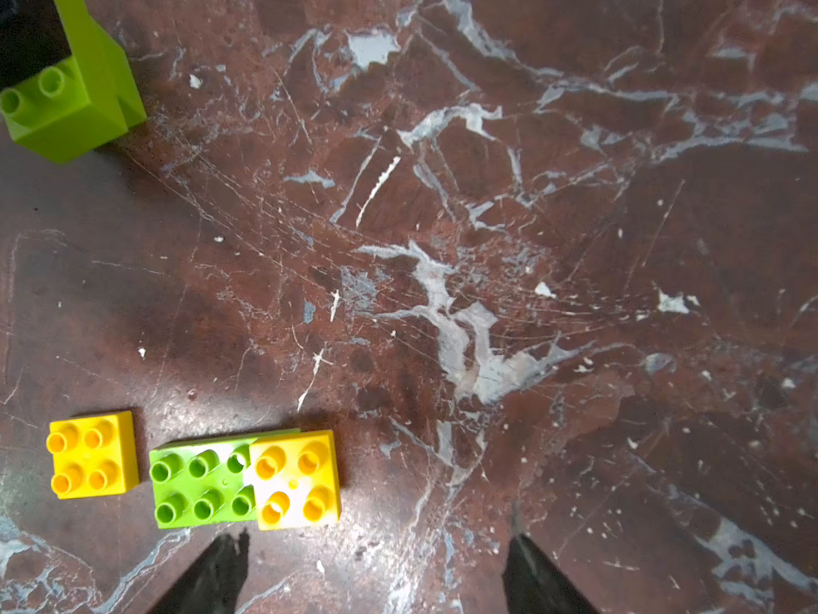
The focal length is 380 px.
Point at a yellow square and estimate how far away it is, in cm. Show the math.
Position in the image: (89, 443)
Edges: (53, 460), (134, 451)
Apparent span = sqrt((134 - 53)^2 + (460 - 451)^2) = 81 px
Actual span: about 3.4 cm
Distance = focal length * actual span / apparent span = 380 * 3.4 / 81 = 16.0 cm
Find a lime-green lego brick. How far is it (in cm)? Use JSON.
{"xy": [190, 479], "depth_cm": 15.5}
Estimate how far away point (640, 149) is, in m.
0.150
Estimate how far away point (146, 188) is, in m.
0.168
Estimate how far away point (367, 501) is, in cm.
16.1
